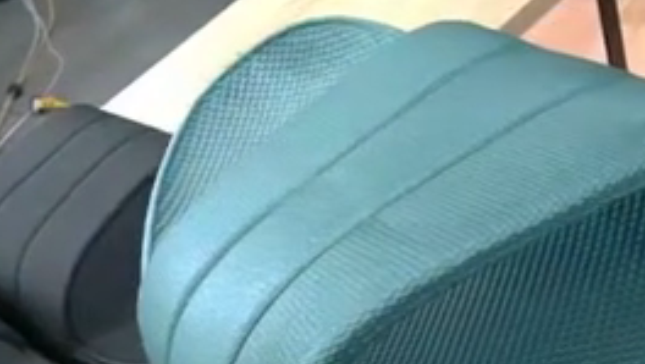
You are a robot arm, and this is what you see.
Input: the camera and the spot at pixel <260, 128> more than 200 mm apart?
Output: No.
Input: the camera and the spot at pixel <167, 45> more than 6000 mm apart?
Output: No.
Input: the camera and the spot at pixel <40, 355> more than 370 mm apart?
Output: No.
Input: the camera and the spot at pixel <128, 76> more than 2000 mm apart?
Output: Yes.
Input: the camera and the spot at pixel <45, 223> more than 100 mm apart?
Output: Yes.
